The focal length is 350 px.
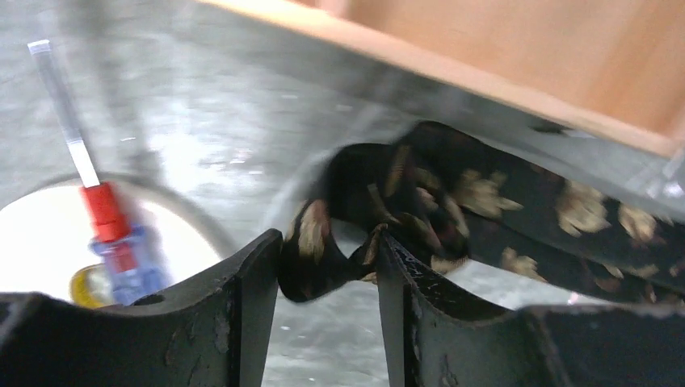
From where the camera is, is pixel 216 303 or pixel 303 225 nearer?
pixel 216 303

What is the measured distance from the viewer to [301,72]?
0.458ft

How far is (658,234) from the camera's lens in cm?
16.5

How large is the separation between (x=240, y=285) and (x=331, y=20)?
71mm

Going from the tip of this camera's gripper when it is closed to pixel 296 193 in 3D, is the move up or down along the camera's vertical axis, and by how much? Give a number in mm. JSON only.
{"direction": "up", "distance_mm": 19}

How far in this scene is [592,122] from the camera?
0.331 ft

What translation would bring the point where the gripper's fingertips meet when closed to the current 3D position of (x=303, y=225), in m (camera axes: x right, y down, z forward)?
(-0.009, -0.006, -0.010)

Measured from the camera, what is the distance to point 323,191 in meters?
0.155

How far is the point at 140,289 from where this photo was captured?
153mm

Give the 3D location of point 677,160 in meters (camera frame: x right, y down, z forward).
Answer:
(0.156, -0.017, 0.160)

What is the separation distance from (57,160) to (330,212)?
0.122 meters

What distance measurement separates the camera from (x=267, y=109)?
0.145 meters

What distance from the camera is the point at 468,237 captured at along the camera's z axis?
0.167 m

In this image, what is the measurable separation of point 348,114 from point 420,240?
0.204 feet

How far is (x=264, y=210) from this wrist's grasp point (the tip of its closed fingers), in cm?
3.5

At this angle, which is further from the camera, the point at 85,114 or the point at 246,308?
the point at 85,114

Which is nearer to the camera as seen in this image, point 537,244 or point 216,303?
point 216,303

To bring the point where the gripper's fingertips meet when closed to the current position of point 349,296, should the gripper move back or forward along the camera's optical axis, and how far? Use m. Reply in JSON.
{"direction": "forward", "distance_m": 0.038}

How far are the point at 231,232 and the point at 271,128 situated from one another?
0.184 ft

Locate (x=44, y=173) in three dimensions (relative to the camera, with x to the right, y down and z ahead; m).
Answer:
(-0.132, -0.010, 0.154)

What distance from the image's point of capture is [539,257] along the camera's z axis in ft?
0.569

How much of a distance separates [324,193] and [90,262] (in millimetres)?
116

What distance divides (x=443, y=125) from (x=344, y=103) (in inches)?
1.72

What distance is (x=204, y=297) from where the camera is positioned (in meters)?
0.075

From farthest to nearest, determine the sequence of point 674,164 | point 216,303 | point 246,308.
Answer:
point 674,164
point 246,308
point 216,303

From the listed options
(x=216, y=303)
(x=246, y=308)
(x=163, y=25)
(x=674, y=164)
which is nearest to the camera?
(x=216, y=303)

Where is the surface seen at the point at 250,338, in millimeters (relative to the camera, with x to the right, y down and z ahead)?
(-26, 41, 99)
